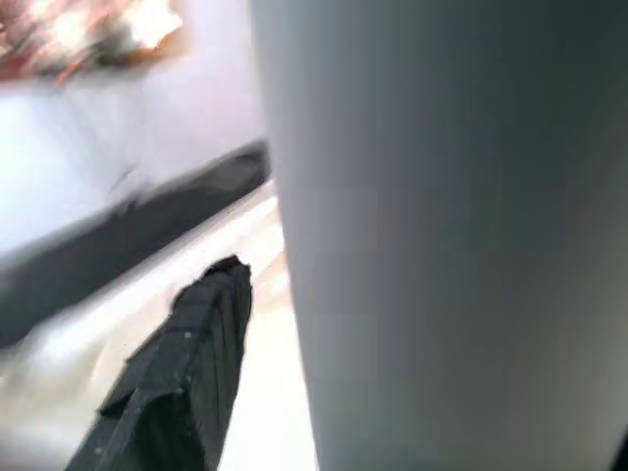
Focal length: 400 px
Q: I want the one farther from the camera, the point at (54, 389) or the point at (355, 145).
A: the point at (54, 389)
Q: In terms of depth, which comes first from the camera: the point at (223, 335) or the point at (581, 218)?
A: the point at (581, 218)
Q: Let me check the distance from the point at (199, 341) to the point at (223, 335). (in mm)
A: 9 mm
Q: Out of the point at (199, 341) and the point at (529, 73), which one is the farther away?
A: the point at (199, 341)
